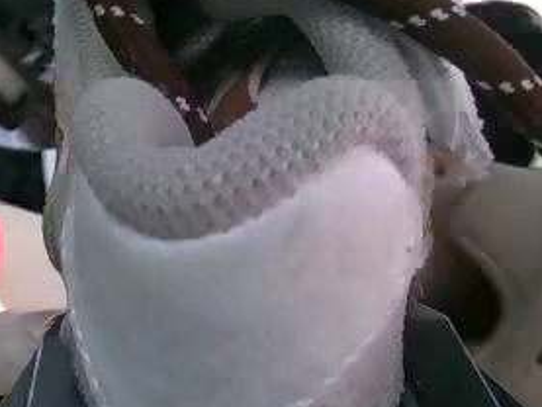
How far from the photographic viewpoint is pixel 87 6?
7.7cm

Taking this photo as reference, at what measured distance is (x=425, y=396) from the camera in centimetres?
7.1

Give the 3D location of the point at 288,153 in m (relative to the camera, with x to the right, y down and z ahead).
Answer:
(0.001, -0.004, 0.059)

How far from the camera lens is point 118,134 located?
0.063 metres

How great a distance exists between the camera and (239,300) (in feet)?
0.190

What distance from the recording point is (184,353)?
59 millimetres

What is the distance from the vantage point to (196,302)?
0.058m

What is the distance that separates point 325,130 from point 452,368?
2.9 centimetres

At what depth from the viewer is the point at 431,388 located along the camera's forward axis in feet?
0.235

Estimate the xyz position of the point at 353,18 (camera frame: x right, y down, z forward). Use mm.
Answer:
(7, -17, 75)

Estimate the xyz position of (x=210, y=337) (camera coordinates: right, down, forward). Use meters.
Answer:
(-0.005, 0.010, 0.059)

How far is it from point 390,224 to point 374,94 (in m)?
0.010

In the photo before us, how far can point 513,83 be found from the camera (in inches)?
3.08

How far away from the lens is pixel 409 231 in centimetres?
6.6
